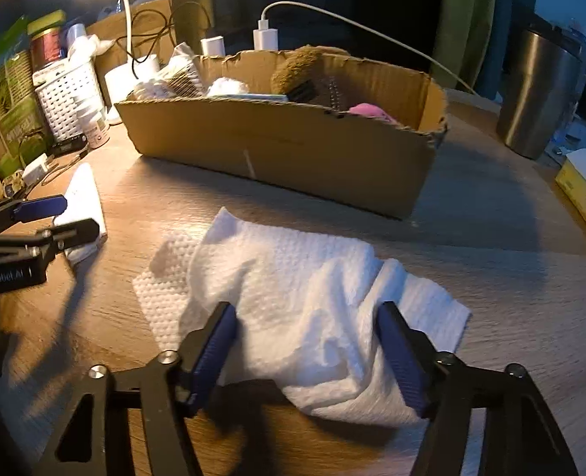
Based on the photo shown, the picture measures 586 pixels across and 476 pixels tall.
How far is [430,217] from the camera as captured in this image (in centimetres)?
16.1

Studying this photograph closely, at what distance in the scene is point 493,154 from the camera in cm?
21.2

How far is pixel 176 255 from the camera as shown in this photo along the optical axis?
13.8 cm

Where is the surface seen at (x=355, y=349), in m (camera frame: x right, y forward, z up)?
(0.026, 0.102, -0.047)

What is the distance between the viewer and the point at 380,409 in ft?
0.29

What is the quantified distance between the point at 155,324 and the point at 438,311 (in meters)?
0.15

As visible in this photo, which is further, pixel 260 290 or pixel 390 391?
pixel 260 290

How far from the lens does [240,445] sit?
86 millimetres

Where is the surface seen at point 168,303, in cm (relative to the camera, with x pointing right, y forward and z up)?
(-6.8, 12.9, -3.6)

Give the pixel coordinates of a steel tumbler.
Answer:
(540, 91)

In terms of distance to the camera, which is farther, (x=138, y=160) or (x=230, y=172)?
(x=138, y=160)

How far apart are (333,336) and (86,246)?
0.18 meters

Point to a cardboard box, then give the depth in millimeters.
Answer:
(292, 155), 151 millimeters

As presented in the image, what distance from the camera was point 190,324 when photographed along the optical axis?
0.395ft

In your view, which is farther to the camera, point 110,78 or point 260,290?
point 110,78

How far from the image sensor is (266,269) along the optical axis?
12.9 centimetres

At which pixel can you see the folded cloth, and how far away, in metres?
(84, 201), 0.173 metres

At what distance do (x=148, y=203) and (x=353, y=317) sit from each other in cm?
17.0

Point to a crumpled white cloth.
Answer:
(310, 312)

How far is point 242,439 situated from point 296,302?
7.0 cm

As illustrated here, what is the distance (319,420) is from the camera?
0.09m
